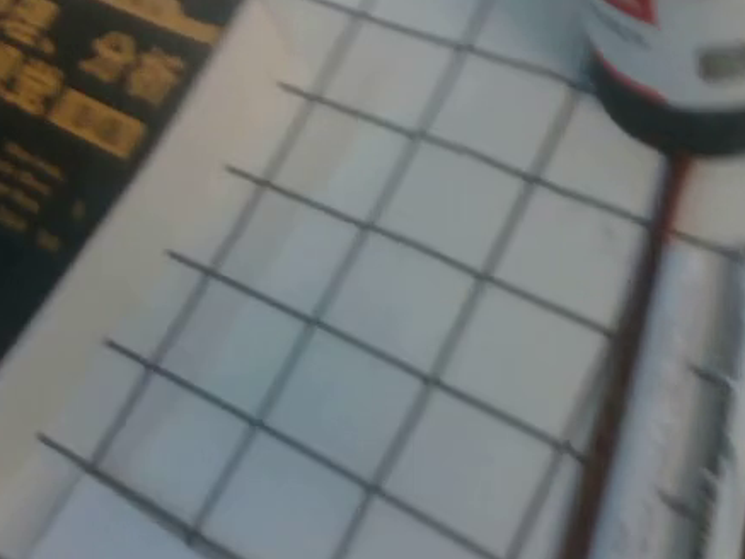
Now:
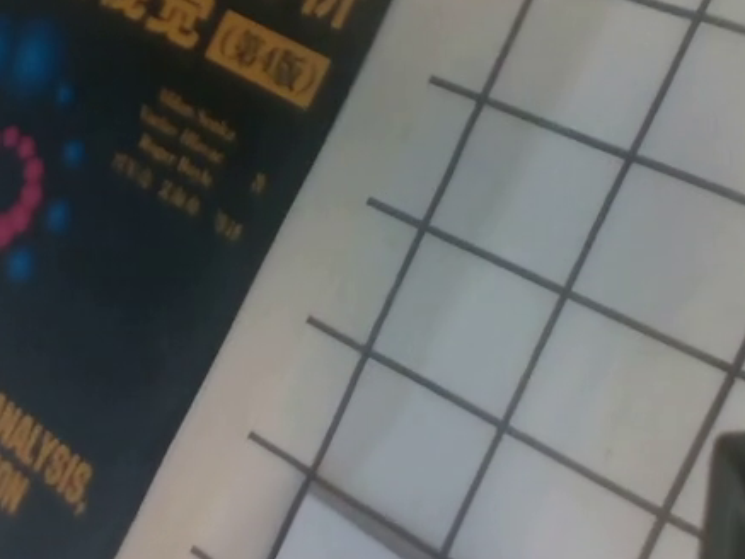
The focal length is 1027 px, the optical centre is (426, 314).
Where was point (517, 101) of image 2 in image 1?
[290, 185]
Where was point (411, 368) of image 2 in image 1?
[185, 379]
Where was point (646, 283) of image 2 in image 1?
[373, 315]
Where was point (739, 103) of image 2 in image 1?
[446, 194]
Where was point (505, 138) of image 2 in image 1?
[279, 212]
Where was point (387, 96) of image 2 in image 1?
[191, 174]
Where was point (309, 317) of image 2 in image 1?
[108, 340]
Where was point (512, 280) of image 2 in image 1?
[273, 311]
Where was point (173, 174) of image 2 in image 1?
[7, 202]
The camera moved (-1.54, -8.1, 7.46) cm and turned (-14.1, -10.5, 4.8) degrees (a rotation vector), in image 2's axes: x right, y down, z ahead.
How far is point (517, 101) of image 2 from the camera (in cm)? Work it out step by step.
Same point in image 1: (290, 185)
Lens distortion: small
With the camera's turn undone = (290, 185) rotated by (14.1, 10.5, -4.8) degrees = (455, -79)
Parallax in y = -79 - 101 = -180 px
Pixels from centre = -79 - 314 = -393 px
Depth = (focal length * move down - pixels from centre * move ahead) / parallax = (1027 * (-8.1) - (-393) * 7.46) / (-180) = (-8318.7 - (-2931.78)) / (-180) = -5386.92 / (-180) = 29.9 cm
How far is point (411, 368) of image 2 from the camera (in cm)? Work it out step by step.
Same point in image 1: (185, 379)
Lens distortion: small
With the camera's turn undone = (185, 379) rotated by (14.1, 10.5, -4.8) degrees = (372, 137)
Parallax in y = 137 - 368 = -231 px
Pixels from centre = 137 - 314 = -177 px
Depth = (focal length * move down - pixels from centre * move ahead) / parallax = (1027 * (-8.1) - (-177) * 7.46) / (-231) = (-8318.7 - (-1320.42)) / (-231) = -6998.28 / (-231) = 30.3 cm
